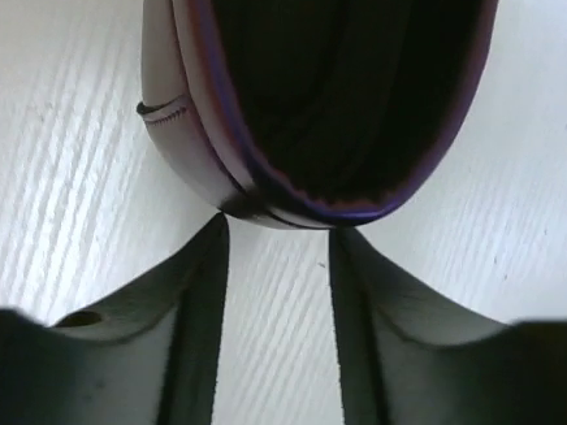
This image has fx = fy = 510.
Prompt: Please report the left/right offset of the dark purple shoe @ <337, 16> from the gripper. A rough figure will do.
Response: 2 cm right

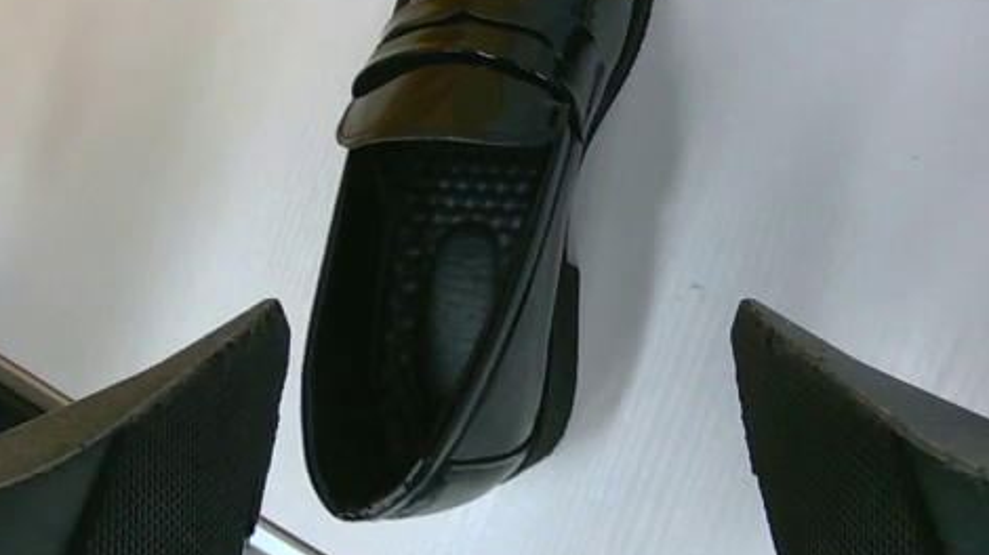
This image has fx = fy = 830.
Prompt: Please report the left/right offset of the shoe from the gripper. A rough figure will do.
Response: 1 cm left

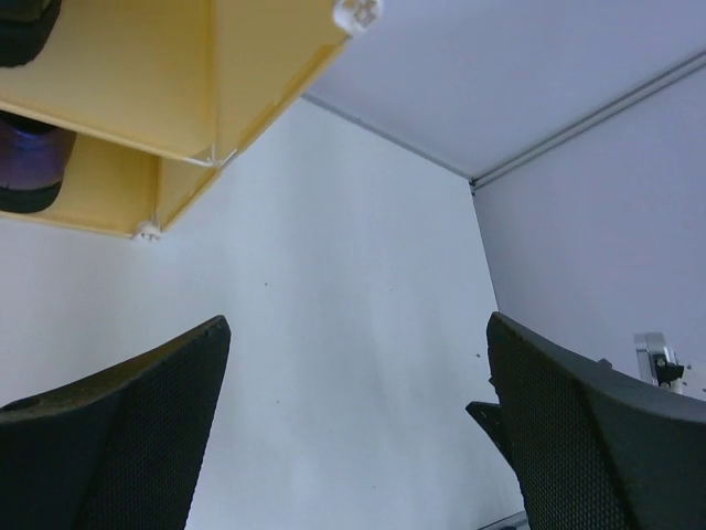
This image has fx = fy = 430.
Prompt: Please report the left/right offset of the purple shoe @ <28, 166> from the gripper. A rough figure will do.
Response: 27 cm left

